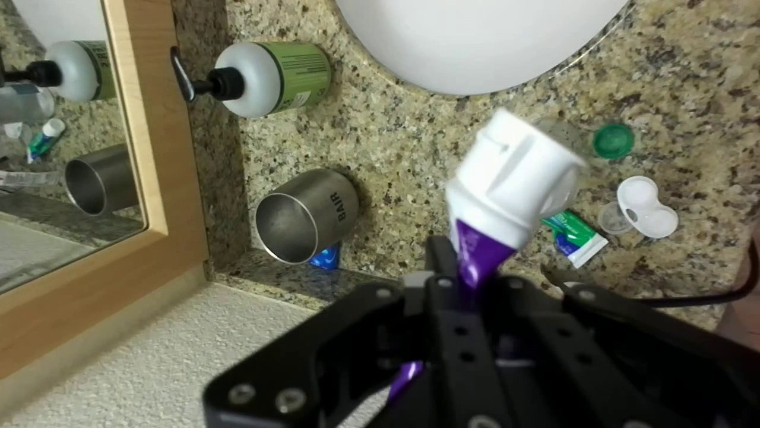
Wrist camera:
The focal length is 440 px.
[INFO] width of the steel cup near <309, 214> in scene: 8.0 centimetres
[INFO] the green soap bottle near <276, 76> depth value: 39.3 centimetres
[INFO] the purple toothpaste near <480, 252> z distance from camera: 12.8 centimetres
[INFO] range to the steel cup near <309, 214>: 42.6 centimetres
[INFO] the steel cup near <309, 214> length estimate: 12.1 centimetres
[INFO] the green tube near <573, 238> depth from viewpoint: 42.1 centimetres
